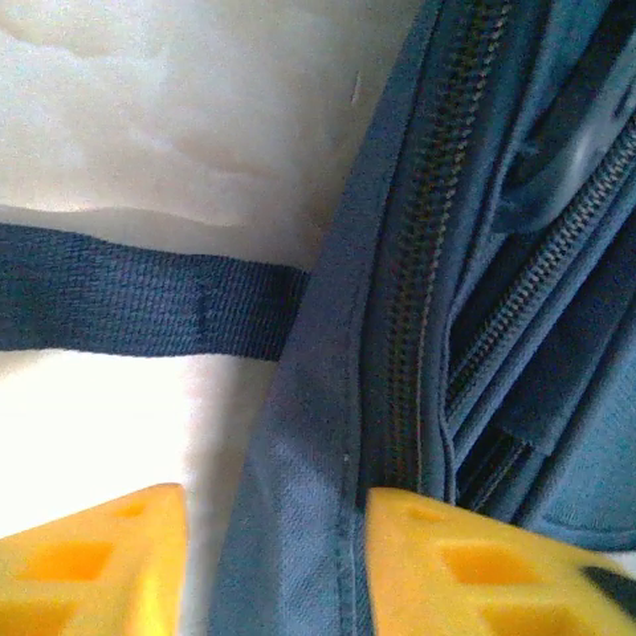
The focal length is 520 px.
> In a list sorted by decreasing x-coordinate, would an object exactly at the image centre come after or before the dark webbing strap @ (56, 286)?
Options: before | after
before
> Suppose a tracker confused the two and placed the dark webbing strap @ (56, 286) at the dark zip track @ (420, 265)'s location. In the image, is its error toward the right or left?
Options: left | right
right
